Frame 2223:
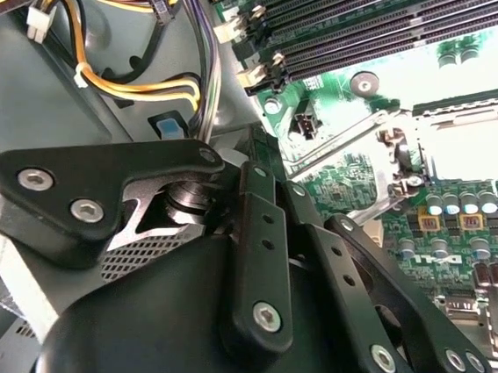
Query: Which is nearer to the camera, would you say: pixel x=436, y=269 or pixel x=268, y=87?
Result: Pixel x=268, y=87
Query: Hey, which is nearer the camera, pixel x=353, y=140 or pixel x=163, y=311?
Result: Pixel x=163, y=311
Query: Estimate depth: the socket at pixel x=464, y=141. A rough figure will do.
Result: ~14cm
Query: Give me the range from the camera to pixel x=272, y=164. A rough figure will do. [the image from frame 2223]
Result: ~14cm
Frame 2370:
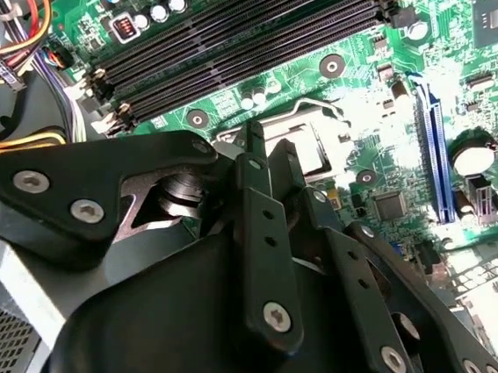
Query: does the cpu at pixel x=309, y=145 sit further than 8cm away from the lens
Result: Yes
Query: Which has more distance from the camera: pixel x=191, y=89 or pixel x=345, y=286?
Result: Pixel x=191, y=89
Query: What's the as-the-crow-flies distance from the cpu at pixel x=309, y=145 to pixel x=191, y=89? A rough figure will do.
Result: ~7cm
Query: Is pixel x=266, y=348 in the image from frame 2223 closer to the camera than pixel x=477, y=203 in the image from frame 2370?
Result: Yes
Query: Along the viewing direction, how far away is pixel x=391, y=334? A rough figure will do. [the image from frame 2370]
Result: ~8cm
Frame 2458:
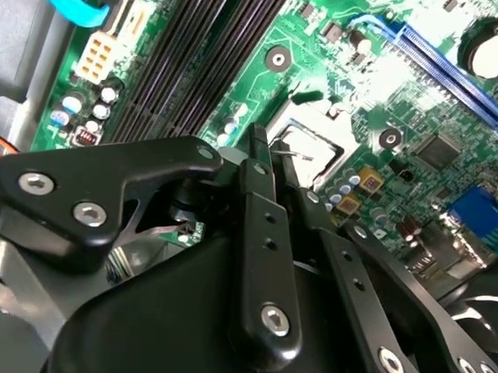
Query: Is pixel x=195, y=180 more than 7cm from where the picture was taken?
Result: Yes
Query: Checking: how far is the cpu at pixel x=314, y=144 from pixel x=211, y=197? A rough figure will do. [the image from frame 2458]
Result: ~8cm
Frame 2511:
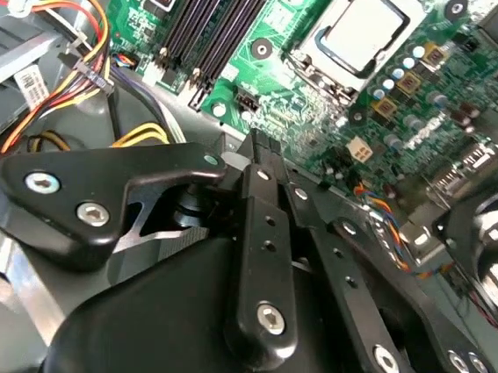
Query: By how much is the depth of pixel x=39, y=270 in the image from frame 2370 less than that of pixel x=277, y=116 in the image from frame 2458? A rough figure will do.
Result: 10cm
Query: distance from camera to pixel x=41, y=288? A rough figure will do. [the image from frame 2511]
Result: ~6cm
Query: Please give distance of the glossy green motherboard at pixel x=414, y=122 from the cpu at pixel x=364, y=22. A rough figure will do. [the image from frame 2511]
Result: ~7cm
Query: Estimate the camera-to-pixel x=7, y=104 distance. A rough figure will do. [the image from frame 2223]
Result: ~17cm
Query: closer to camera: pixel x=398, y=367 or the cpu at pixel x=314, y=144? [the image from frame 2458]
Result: Pixel x=398, y=367
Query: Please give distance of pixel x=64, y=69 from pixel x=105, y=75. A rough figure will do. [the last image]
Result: ~5cm
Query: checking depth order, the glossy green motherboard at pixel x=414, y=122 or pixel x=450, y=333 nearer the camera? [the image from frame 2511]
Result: Pixel x=450, y=333
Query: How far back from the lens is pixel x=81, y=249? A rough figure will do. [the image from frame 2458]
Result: ~6cm
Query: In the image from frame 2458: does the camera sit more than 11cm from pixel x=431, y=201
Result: Yes
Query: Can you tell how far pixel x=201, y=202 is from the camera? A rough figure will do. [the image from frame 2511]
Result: ~11cm
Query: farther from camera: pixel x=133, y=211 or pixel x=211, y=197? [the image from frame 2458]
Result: Pixel x=211, y=197
